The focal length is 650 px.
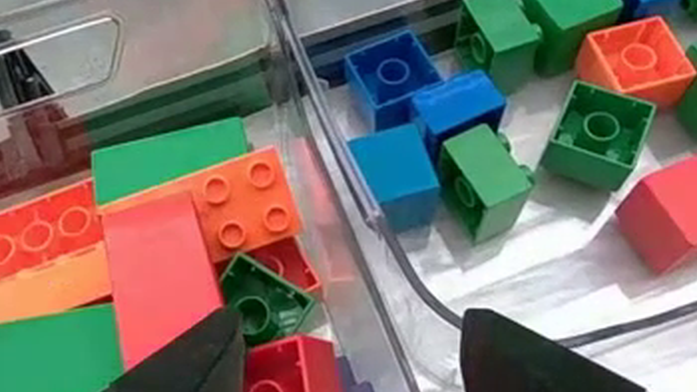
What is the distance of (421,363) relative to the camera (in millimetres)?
249

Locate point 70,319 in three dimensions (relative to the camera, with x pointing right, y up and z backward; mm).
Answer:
(-88, -39, -194)

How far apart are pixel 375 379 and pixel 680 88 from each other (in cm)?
17.0

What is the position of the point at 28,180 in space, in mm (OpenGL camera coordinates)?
(-142, 7, -273)

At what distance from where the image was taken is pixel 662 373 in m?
0.246

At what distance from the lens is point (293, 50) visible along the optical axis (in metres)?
0.186

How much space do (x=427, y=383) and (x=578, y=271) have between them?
0.248 ft

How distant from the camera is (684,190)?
0.242 meters

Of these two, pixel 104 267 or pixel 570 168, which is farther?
pixel 570 168

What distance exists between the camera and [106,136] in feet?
0.916

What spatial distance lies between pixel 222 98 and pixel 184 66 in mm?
25

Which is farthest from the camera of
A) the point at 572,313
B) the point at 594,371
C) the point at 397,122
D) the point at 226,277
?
the point at 397,122

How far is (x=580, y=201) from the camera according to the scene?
277mm

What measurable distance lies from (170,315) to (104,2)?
0.104 metres

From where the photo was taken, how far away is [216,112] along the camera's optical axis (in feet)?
0.958

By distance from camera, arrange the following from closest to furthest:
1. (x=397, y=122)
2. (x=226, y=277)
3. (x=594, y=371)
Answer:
1. (x=594, y=371)
2. (x=226, y=277)
3. (x=397, y=122)

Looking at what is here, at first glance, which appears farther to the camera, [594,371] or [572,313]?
[572,313]

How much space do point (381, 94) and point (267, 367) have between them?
141 mm

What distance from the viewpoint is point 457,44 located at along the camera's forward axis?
12.10 inches

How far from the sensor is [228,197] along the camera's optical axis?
22.1 cm

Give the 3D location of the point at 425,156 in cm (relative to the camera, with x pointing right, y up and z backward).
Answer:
(2.9, 1.5, -25.3)

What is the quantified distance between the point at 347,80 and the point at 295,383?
156 millimetres
